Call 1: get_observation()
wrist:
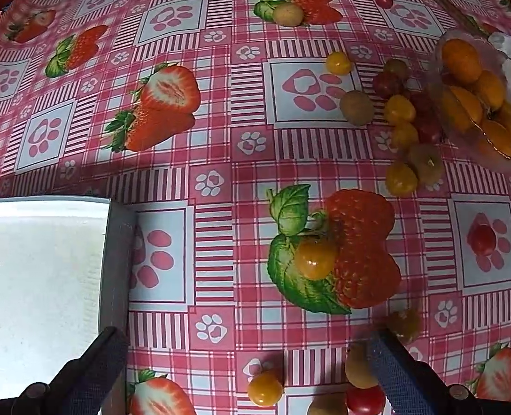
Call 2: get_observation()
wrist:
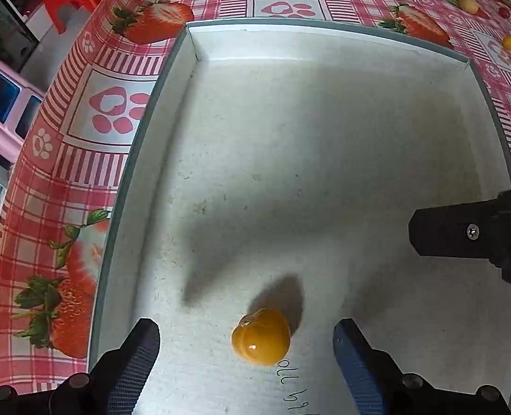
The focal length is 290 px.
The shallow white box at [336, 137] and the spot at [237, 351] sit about 13 cm from each other.
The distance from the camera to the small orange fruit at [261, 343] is 11 cm.
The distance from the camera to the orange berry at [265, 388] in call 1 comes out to 14 cm.
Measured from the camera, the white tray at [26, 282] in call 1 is 18 cm away.
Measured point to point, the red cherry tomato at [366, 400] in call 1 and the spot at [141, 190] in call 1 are 20 cm apart.
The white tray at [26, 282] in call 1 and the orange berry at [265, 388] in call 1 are 21 cm apart.
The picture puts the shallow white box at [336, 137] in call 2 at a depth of 16 cm.
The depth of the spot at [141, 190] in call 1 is 19 cm.
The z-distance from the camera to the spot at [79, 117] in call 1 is 22 cm.
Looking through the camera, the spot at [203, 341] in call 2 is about 13 cm away.
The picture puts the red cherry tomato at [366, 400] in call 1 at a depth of 13 cm.
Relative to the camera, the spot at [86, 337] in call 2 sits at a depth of 13 cm.
